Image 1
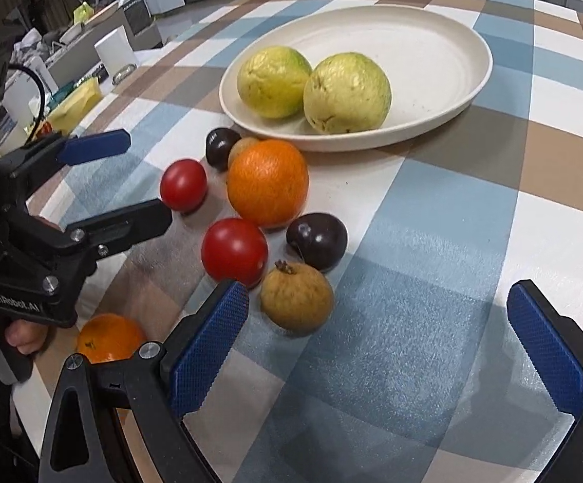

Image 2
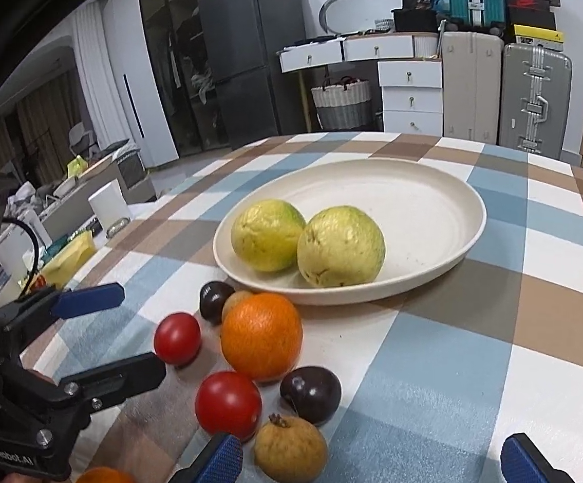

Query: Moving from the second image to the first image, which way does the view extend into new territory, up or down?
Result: down
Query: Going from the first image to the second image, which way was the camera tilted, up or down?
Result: up
